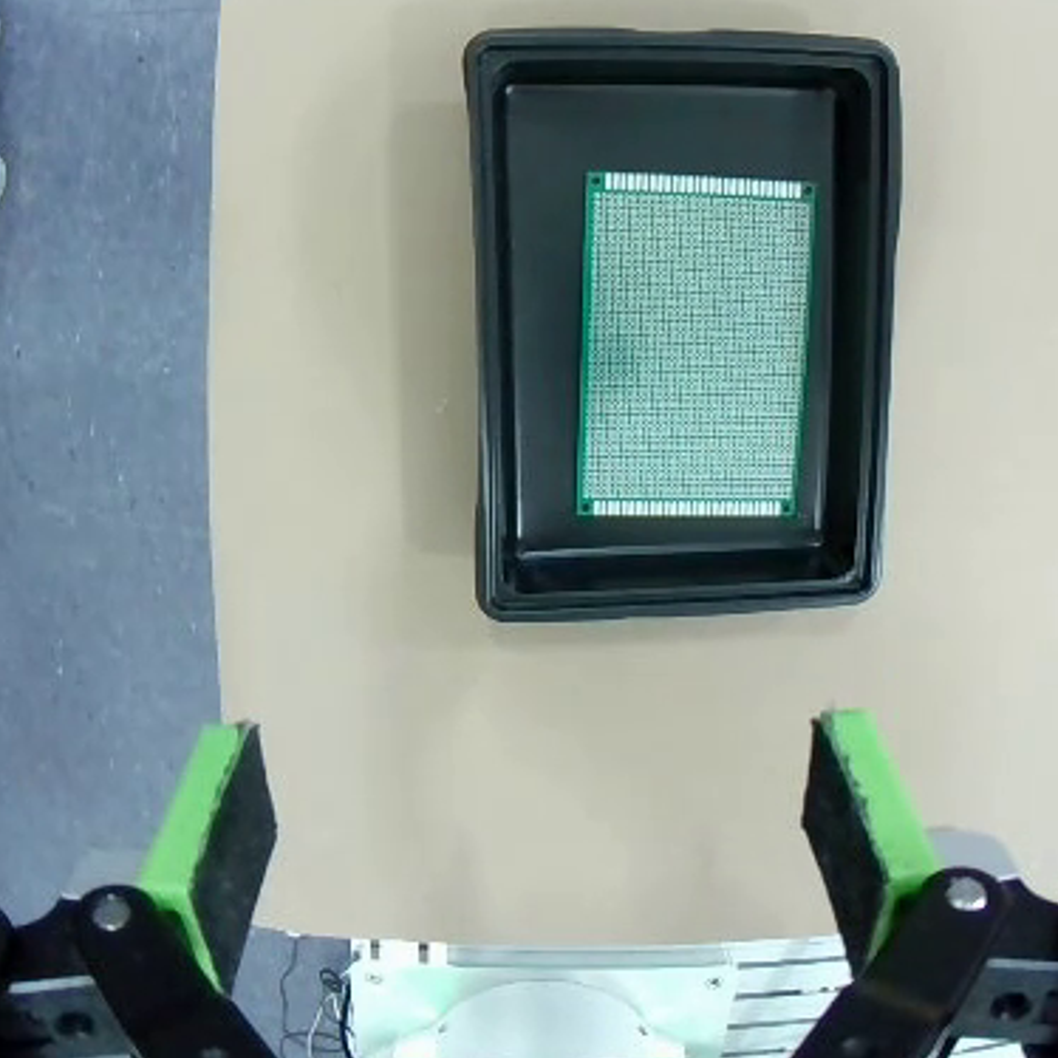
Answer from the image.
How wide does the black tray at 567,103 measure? About 5.2 in.
